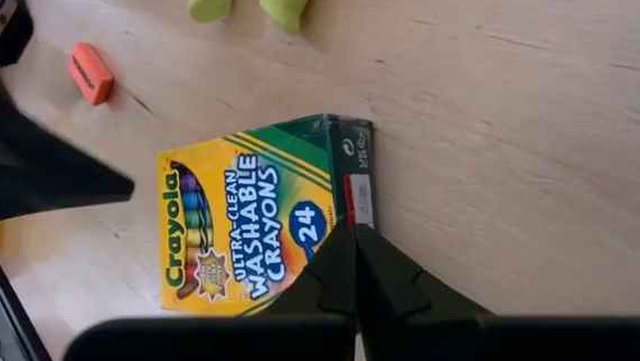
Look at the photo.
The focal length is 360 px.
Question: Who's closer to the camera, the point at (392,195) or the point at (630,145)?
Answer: point at (630,145)

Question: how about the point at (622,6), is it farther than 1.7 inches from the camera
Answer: Yes

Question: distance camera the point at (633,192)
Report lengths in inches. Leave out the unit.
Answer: 3.7

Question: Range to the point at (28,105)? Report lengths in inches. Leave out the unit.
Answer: 13.2

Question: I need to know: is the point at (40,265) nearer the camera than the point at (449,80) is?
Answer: No

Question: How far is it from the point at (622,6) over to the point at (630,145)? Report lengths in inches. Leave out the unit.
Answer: 1.5

